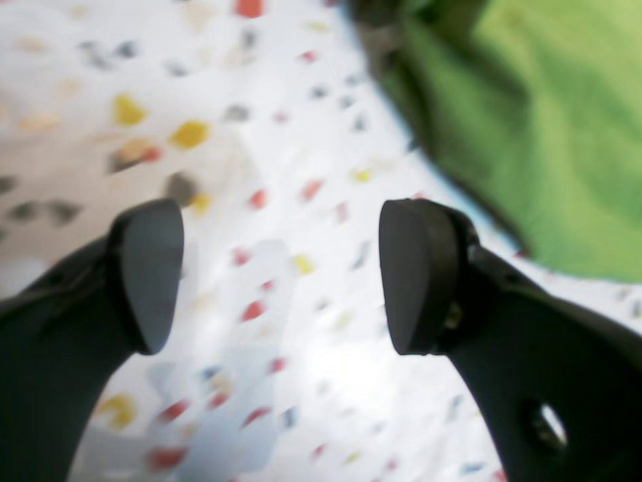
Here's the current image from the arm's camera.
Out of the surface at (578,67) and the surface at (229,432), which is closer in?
The surface at (229,432), it seems.
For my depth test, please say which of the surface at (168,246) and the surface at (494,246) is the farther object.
The farther one is the surface at (494,246).
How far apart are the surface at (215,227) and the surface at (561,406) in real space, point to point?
12.5cm or so.
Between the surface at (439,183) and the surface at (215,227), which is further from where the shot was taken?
That would be the surface at (439,183).
